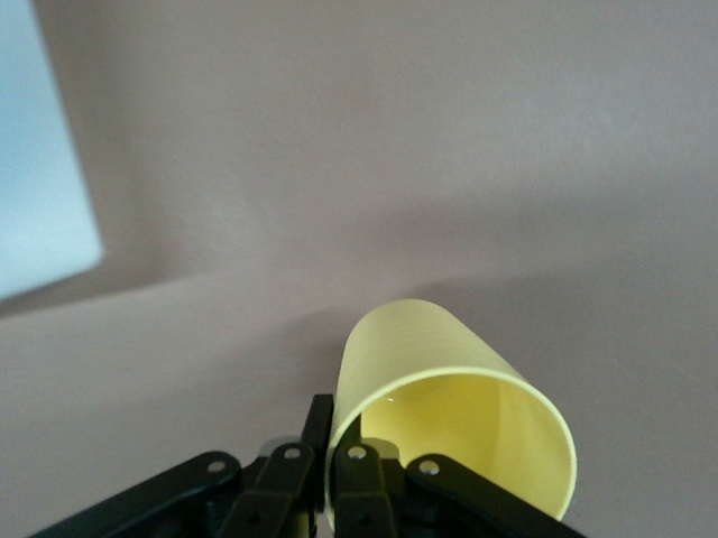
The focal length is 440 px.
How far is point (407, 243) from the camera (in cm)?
25.2
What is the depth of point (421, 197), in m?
0.25
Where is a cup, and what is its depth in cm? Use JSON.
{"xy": [449, 415], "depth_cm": 18.7}
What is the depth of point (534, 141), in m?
0.25
